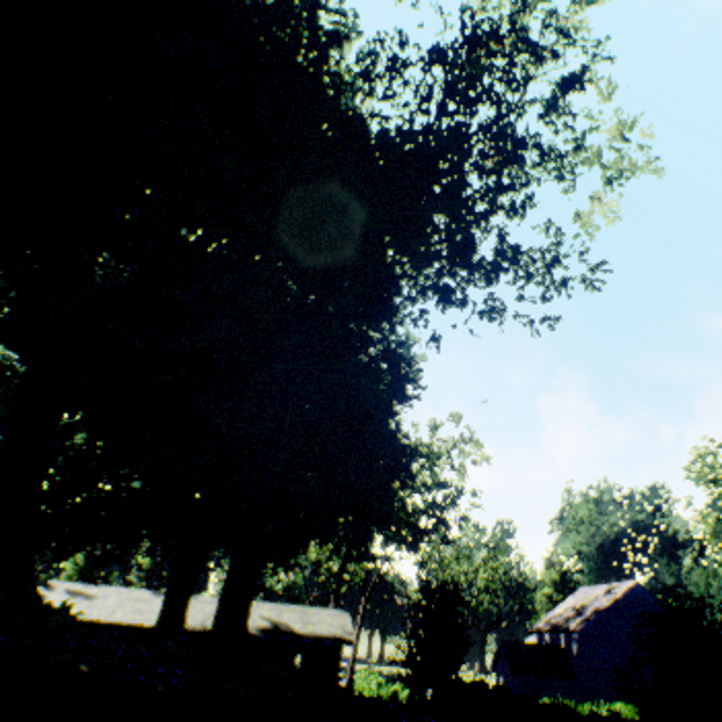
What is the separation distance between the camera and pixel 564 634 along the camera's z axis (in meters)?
53.6

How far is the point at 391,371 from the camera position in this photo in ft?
119

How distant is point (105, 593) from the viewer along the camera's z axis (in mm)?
49485

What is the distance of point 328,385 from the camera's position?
33559 mm

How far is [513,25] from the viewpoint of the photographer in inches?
672

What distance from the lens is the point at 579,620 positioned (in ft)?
174

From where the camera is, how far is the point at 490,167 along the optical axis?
2111 centimetres

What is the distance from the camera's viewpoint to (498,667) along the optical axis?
54.0 meters

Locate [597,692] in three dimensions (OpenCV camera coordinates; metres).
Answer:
(18.86, 26.08, 49.81)

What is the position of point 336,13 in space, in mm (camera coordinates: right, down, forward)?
(-666, -11890, 22757)

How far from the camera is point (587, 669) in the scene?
165 feet

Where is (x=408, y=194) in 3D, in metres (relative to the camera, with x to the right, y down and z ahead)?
(1.32, -4.27, 16.77)
